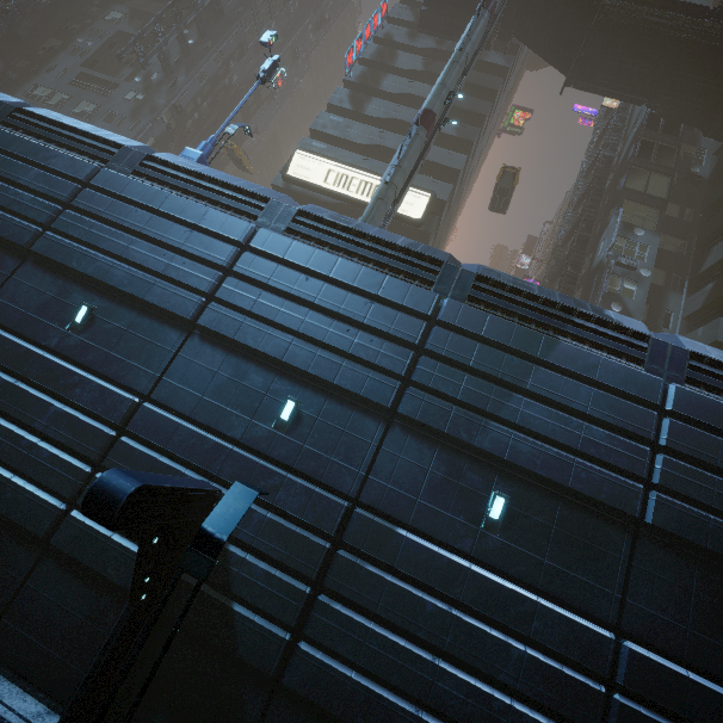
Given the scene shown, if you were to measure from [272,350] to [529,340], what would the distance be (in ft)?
22.3

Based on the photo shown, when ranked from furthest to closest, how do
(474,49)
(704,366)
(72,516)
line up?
1. (474,49)
2. (704,366)
3. (72,516)

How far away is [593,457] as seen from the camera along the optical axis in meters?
9.12

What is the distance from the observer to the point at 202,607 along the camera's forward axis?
26.6 feet

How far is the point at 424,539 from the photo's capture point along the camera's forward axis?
870cm

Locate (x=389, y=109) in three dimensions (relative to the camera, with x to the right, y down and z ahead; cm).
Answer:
(217, -1966, 2943)

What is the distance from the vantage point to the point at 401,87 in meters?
30.3

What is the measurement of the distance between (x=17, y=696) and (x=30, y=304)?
30.6ft

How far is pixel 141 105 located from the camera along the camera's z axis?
111 ft

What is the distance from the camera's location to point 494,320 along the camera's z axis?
1034 centimetres

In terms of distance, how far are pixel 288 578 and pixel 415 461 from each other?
3.82 m

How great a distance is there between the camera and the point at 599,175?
2815cm

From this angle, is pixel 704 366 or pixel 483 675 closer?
pixel 483 675

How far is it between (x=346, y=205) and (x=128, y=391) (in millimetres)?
20761

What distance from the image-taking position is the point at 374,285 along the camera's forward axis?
10737 mm

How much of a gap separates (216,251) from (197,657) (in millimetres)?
10002

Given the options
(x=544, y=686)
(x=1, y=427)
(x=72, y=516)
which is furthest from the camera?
(x=1, y=427)

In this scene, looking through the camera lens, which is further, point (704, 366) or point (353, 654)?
point (704, 366)

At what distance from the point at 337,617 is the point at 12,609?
23.3ft

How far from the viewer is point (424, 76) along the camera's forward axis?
103 ft

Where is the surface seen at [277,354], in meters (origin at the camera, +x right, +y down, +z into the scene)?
(-2.23, -0.18, 10.06)

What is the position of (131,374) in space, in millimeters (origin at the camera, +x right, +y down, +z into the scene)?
(-6148, 328, 10138)

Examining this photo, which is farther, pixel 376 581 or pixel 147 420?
pixel 147 420
